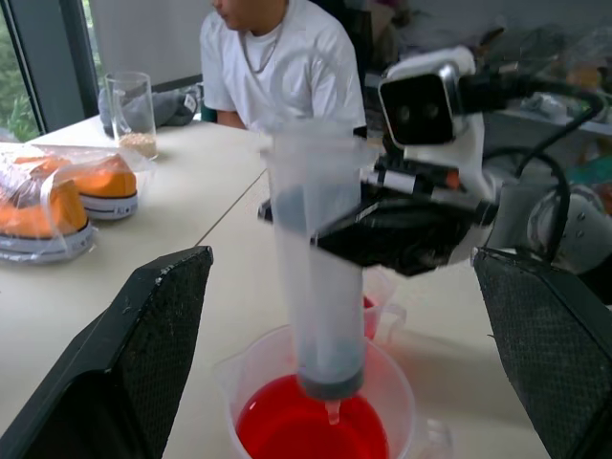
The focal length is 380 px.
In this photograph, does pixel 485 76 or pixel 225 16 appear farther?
pixel 225 16

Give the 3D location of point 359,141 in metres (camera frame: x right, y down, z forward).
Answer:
(0.022, -0.038, 0.157)

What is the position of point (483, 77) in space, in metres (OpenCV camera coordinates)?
(0.086, -0.075, 0.182)

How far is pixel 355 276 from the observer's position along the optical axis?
17.7 cm

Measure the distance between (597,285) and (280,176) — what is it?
0.259 metres

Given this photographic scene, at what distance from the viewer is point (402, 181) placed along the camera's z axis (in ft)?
0.643

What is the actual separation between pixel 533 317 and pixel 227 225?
1.417 feet

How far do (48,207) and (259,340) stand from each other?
0.287 metres

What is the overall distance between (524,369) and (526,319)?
10 mm

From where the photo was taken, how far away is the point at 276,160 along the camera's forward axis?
155 mm

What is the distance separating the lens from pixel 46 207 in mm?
365

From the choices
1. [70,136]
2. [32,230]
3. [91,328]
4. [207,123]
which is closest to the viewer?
[91,328]

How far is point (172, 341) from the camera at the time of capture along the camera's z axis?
74 millimetres

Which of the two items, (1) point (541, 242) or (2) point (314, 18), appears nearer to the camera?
(1) point (541, 242)

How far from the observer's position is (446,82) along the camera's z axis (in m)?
0.187

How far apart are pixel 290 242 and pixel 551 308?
111 mm

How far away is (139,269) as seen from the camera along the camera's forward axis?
0.078 meters

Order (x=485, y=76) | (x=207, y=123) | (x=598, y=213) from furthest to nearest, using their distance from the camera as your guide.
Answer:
1. (x=207, y=123)
2. (x=598, y=213)
3. (x=485, y=76)

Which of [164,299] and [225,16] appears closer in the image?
[164,299]

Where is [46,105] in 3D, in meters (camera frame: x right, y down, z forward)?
(-0.710, -0.343, 1.010)

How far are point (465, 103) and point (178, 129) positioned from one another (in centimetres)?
65.4

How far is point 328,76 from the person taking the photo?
0.881 meters

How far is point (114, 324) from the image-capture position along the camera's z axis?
0.207ft
